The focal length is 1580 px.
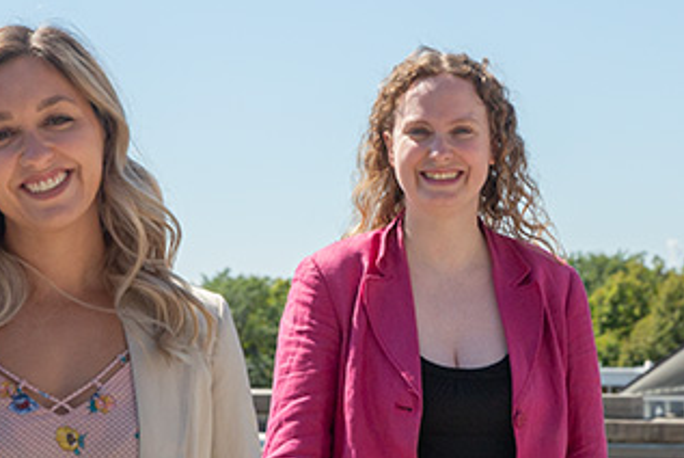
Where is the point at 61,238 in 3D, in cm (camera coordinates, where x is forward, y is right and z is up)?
(287, -50, -2)

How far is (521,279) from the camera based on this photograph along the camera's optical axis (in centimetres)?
339

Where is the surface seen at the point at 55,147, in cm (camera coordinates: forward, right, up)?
(274, -49, 14)

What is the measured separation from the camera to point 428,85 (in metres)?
3.37

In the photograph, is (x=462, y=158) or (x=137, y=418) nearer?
(x=137, y=418)

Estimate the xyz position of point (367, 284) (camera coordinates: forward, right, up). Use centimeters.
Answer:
(333, 6, -12)

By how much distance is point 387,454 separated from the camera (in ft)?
10.4

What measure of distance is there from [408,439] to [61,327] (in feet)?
2.46

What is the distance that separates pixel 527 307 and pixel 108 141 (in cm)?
98

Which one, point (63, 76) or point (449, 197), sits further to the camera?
point (449, 197)

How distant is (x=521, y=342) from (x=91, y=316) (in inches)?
36.3

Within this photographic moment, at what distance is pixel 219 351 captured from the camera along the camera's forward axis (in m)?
2.83

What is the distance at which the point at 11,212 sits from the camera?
110 inches

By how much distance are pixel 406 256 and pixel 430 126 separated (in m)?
0.30

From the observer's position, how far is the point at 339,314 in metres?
3.32

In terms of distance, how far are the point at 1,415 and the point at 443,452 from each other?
0.94m

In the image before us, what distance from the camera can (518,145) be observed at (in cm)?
355

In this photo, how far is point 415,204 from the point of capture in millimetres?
3389

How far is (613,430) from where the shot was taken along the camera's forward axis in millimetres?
13185

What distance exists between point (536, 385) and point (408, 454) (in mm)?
304
